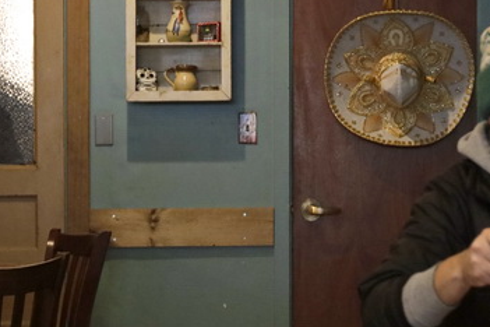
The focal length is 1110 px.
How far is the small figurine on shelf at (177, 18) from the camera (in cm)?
428.5
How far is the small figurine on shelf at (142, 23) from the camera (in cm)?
434.4
